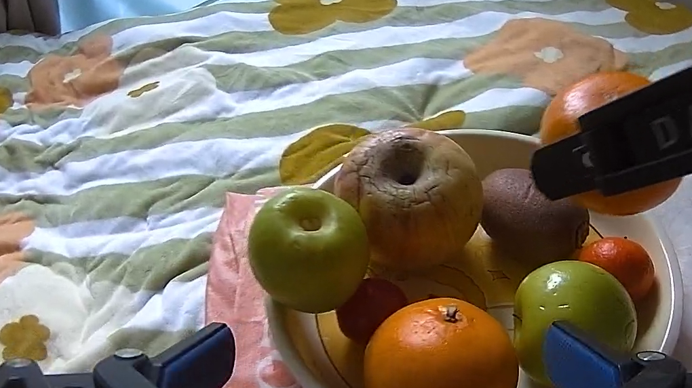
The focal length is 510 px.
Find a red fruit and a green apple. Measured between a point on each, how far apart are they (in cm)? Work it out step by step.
Red fruit: pixel (378, 297), depth ~ 22.8 cm
Green apple: pixel (306, 239), depth ~ 19.6 cm
Offset in the image plane ~ 3.9 cm
Depth offset = 22.8 - 19.6 = 3.2 cm
Straight-line distance = sqrt(offset in the image plane**2 + depth offset**2) = sqrt(3.9**2 + 3.2**2) = 5.0 cm
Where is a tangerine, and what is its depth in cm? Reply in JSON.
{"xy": [441, 364], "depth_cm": 17.3}
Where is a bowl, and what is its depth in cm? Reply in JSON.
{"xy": [321, 368], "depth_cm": 21.2}
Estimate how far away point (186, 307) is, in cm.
48.7
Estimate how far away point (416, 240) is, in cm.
22.9
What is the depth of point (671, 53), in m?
0.797
